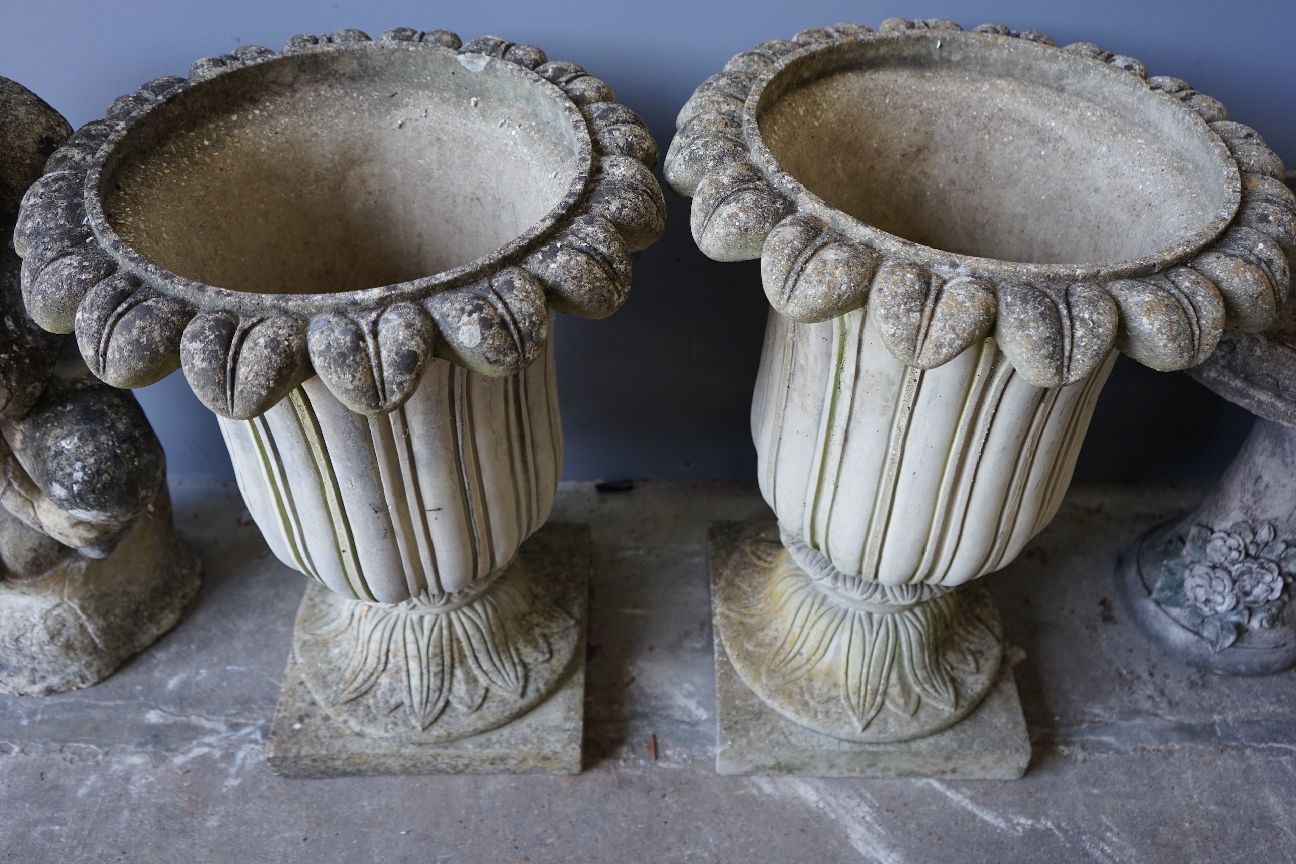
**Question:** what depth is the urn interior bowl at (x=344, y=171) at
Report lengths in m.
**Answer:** about 1.281 m

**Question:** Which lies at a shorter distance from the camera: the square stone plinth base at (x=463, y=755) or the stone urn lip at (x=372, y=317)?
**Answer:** the stone urn lip

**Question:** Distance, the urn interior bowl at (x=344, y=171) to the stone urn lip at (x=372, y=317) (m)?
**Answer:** about 0.375 m

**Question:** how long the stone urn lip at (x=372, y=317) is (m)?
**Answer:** about 0.480 m

